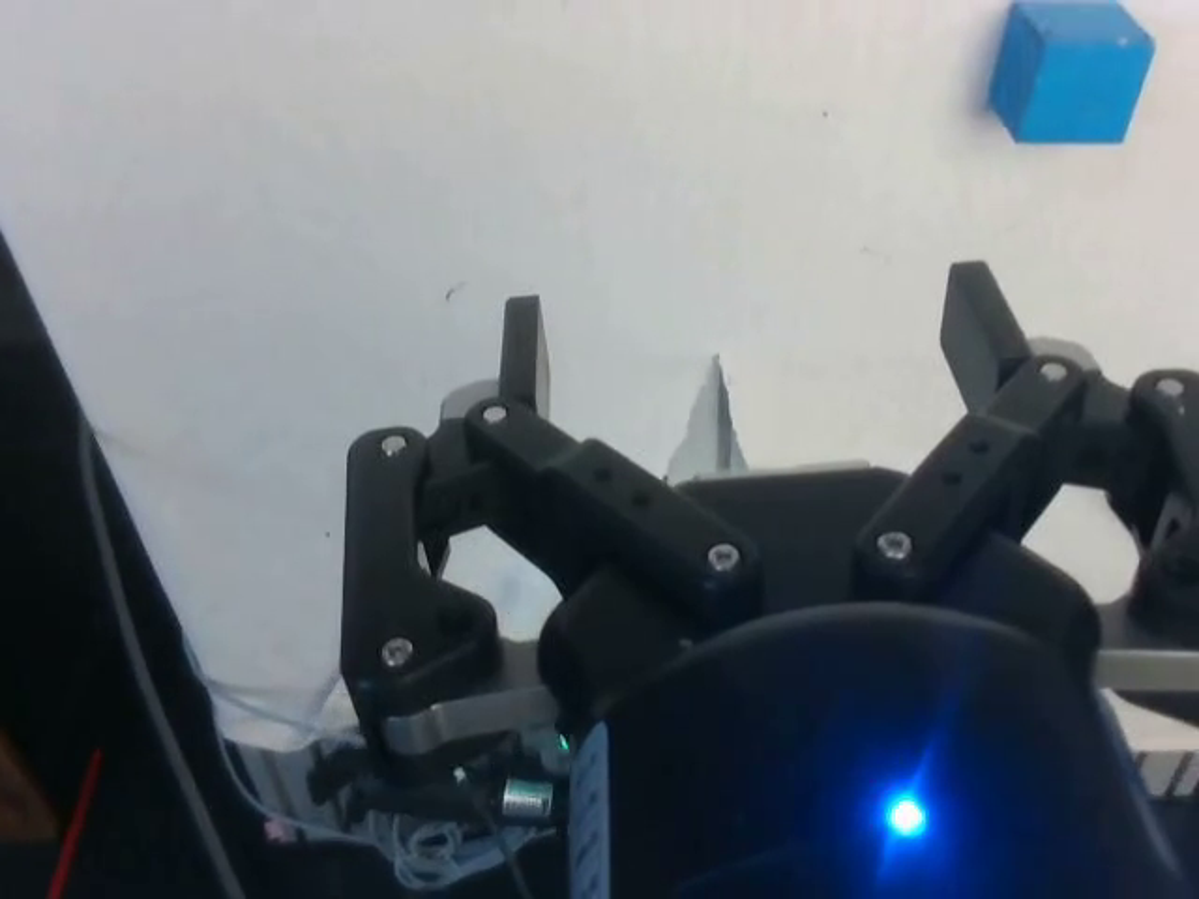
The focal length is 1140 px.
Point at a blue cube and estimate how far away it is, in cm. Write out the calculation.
Position in the image: (1072, 70)
Edge pixels: (990, 72), (1149, 72)
Size in the image = 1149 - 990 = 159 px
Real size: about 7.3 cm
Depth = focal length * real size / size in the image = 1140 * 7.3 / 159 = 52.3 cm
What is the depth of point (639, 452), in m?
0.711
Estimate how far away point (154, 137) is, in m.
0.567
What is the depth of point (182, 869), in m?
1.076
